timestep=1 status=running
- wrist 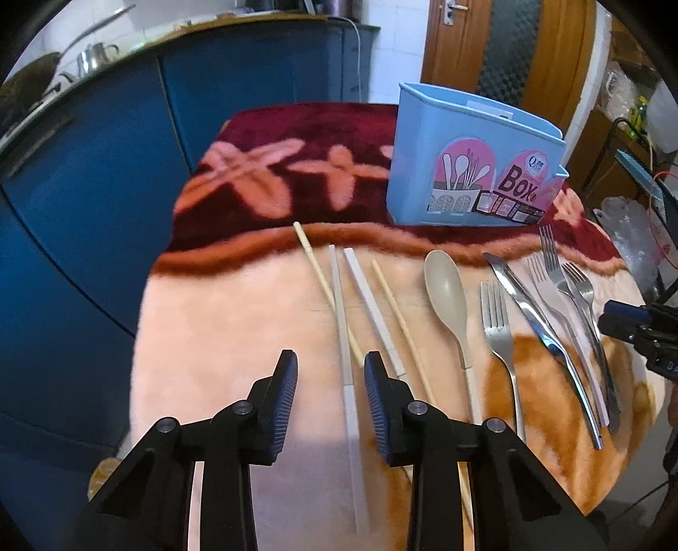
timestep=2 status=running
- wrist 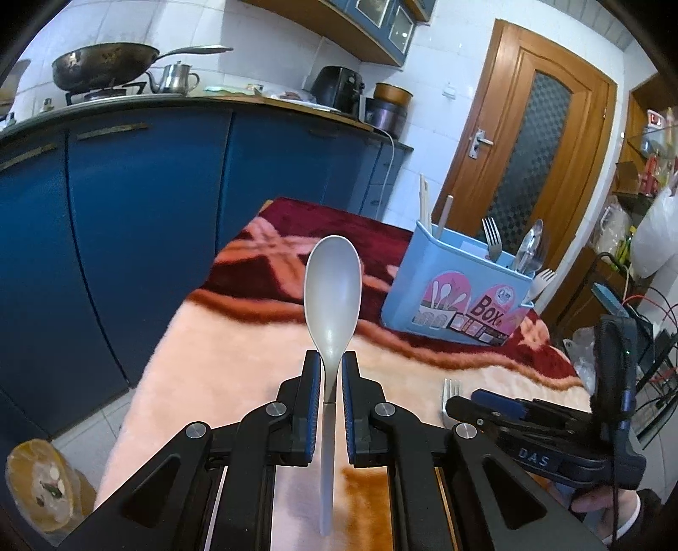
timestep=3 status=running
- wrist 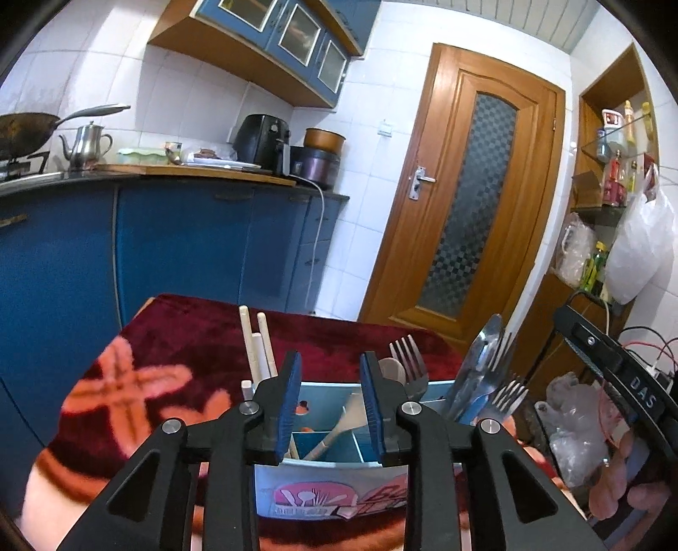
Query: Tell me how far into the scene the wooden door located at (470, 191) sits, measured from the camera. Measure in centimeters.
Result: 114.8 cm.
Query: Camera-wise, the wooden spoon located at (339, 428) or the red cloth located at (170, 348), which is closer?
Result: The wooden spoon.
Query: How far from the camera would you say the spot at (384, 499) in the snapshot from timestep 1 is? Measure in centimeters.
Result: 10.2 cm.
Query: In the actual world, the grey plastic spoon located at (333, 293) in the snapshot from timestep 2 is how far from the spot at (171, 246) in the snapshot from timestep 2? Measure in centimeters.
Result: 58.3 cm.
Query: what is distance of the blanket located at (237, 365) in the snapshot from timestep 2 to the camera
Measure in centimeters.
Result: 18.6 cm.
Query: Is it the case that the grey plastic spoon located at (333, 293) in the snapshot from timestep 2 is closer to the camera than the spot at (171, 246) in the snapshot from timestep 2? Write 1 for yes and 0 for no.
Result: 1
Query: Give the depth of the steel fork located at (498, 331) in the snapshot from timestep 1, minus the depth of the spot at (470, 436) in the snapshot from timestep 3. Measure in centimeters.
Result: 8.5 cm.
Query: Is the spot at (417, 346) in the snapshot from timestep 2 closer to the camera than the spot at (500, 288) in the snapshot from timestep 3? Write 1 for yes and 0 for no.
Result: 1
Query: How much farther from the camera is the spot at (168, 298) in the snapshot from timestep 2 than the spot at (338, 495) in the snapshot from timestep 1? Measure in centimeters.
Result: 51.1 cm.
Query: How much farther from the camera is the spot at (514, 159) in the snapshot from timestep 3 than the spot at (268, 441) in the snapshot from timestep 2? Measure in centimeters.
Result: 94.4 cm.
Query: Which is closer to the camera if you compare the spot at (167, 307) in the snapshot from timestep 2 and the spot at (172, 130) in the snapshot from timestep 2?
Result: The spot at (172, 130) in the snapshot from timestep 2.
